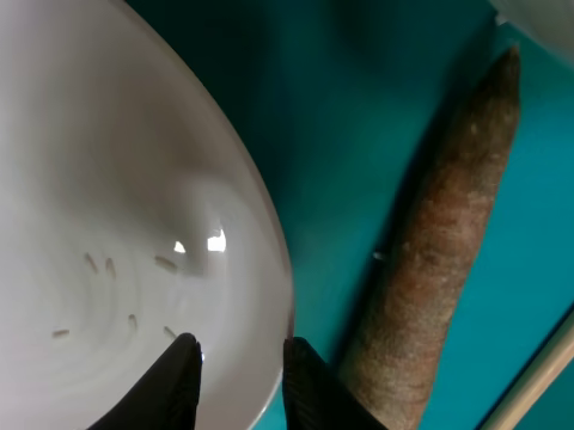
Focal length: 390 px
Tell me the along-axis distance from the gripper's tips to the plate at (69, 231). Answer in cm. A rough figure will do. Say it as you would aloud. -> Two centimetres
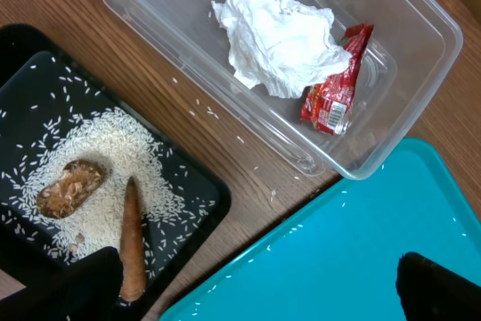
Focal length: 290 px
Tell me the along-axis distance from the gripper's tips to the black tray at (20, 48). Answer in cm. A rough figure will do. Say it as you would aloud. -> Twenty-four centimetres
